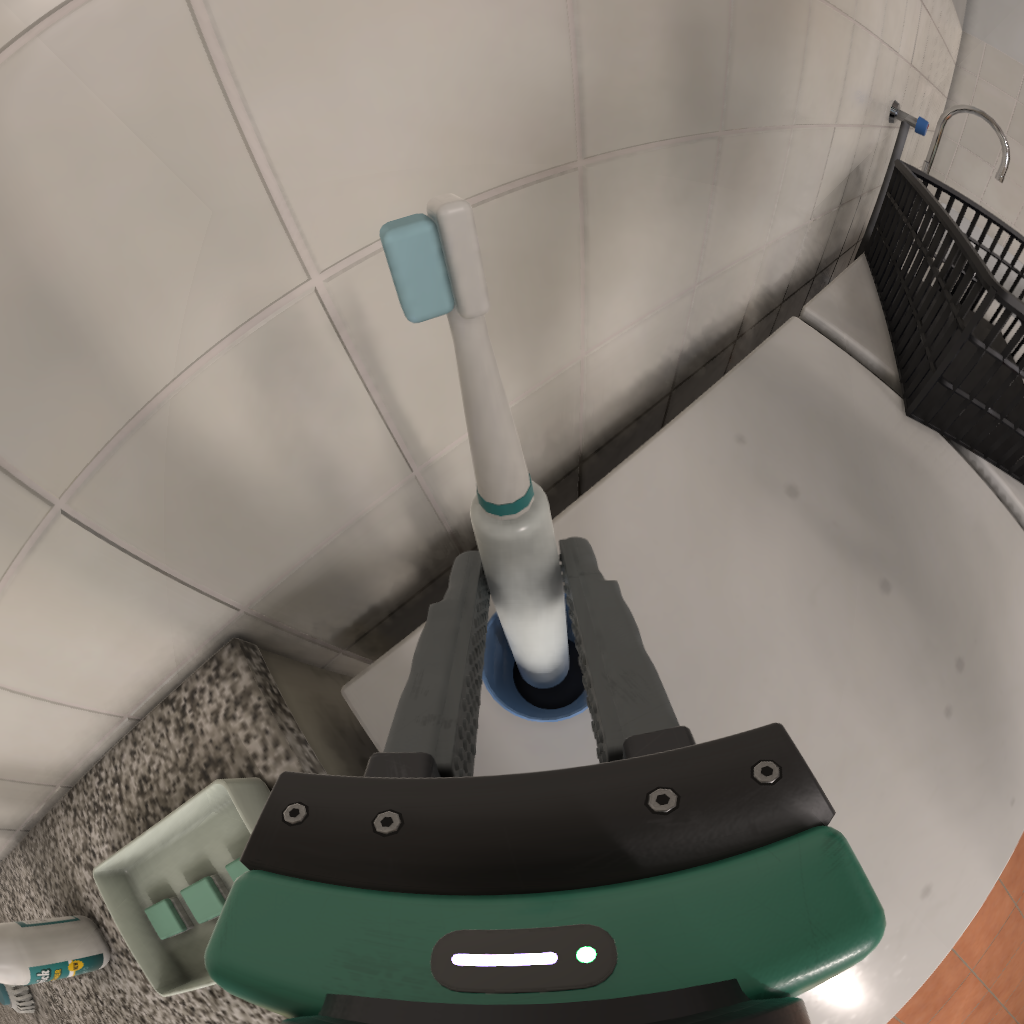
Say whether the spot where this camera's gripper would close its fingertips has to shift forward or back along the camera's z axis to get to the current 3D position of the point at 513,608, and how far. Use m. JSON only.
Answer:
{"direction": "back", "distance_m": 0.019}

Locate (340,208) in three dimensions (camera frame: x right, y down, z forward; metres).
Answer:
(-0.067, -0.118, 0.135)

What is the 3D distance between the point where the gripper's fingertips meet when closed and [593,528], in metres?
0.165

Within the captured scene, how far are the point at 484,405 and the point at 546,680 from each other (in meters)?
0.168

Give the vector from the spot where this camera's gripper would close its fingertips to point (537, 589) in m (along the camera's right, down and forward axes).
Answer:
(0.004, 0.005, -0.028)

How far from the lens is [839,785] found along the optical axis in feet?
0.687

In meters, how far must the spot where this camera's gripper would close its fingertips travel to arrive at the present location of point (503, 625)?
0.027

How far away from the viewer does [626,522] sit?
0.321 metres

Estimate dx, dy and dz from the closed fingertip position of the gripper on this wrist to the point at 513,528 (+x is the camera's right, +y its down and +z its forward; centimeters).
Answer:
(-0.4, -1.6, -5.1)

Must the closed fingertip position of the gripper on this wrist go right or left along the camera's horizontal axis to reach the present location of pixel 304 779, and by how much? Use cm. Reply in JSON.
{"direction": "left", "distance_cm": 3.7}

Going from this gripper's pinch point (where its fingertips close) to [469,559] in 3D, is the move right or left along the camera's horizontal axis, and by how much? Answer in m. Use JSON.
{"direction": "left", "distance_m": 0.020}

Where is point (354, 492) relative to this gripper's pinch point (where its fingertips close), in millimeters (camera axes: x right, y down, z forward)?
(-101, -32, 92)

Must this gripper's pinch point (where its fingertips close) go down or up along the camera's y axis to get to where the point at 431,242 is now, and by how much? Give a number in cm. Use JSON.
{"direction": "up", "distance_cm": 6.2}

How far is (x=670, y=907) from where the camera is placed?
3.2 centimetres

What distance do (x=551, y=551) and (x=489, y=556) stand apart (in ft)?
0.062

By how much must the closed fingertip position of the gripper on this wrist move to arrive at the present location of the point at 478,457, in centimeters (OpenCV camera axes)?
(-1.2, -3.2, -6.6)

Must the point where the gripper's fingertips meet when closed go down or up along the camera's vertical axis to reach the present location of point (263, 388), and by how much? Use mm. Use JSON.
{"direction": "up", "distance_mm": 74}

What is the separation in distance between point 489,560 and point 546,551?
1.7 centimetres

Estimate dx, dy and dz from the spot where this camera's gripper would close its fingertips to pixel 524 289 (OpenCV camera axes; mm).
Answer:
(3, -147, 65)

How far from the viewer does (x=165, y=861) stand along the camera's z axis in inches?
7.00
